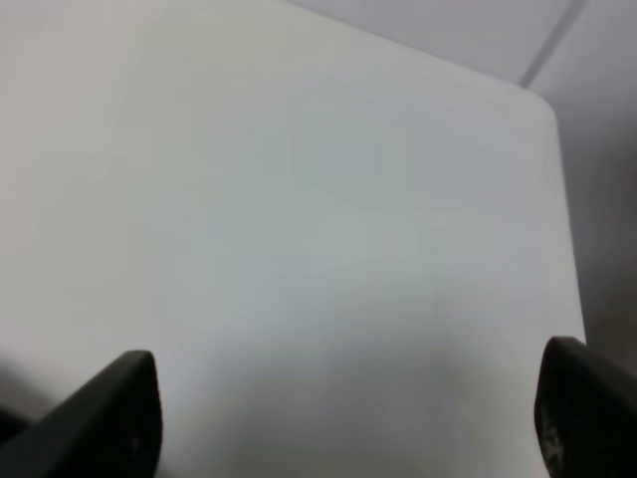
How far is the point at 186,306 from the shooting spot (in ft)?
0.94

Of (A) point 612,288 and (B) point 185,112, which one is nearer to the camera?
(B) point 185,112

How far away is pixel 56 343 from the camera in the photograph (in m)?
0.26

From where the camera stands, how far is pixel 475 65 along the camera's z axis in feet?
1.56

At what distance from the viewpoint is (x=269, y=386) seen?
0.27 meters

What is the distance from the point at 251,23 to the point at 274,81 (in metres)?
0.06

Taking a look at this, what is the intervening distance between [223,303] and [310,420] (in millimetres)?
69

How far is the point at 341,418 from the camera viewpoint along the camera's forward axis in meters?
0.27

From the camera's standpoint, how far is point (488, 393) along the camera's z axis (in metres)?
0.30

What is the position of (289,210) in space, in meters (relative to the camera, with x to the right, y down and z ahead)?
(-0.016, -0.014, 0.337)

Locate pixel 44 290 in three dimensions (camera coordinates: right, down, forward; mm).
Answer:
(-122, 24, 272)

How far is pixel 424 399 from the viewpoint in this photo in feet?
0.95

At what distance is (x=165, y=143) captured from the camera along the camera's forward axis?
341 mm

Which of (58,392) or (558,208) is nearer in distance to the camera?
(58,392)

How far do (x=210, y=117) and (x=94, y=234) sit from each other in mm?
107

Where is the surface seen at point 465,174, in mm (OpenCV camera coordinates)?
(96, -40, 396)

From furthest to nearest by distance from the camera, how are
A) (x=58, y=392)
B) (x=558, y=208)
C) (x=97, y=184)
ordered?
(x=558, y=208) → (x=97, y=184) → (x=58, y=392)

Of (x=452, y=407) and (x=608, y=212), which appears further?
(x=608, y=212)

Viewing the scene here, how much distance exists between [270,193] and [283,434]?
13.5 centimetres

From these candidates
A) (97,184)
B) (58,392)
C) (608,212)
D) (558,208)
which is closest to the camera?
(58,392)

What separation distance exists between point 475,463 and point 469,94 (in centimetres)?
27.6

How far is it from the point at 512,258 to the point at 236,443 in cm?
19.8

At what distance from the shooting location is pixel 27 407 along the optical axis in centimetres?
24.0
